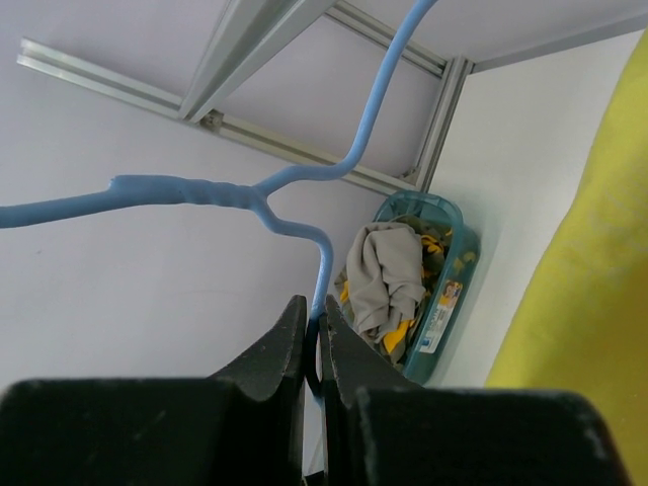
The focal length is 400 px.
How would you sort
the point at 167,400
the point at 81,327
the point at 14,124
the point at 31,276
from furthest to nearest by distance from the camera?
the point at 81,327
the point at 31,276
the point at 14,124
the point at 167,400

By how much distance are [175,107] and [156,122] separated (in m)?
0.05

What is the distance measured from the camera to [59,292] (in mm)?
657

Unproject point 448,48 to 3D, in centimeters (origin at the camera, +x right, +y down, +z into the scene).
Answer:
(24.3, -38.9, 77.1)

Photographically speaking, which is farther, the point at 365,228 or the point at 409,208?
the point at 409,208

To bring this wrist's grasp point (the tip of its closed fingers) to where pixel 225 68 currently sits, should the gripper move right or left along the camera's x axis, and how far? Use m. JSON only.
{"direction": "left", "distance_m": 0.065}

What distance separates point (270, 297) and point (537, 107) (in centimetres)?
58.0

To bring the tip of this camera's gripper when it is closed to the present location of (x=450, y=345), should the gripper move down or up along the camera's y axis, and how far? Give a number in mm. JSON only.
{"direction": "down", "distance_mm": 146}

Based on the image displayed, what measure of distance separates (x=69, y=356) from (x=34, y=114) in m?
0.40

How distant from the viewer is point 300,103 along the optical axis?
0.75 meters

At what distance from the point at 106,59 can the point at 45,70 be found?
3.41 inches

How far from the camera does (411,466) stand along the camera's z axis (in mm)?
30

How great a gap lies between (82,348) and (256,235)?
364 millimetres

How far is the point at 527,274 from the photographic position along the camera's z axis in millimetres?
569

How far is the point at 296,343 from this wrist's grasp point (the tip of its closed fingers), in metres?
0.05

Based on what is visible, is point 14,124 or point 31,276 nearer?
point 14,124

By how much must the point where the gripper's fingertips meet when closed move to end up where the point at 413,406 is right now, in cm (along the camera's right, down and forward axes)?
(1.1, -0.7, -11.6)

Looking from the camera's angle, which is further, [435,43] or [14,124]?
[435,43]

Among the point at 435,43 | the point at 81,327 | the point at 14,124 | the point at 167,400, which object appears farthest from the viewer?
the point at 435,43

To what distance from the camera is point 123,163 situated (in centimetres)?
64.8

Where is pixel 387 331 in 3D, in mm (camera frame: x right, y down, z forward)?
(101, 136, 636)

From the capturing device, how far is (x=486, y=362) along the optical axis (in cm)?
59.2

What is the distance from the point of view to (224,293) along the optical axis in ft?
2.52

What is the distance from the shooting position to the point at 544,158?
1.936ft

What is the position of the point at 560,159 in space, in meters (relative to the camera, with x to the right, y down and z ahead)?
(0.340, -0.125, 0.565)

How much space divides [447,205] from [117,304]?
590 millimetres

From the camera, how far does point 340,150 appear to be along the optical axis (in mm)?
806
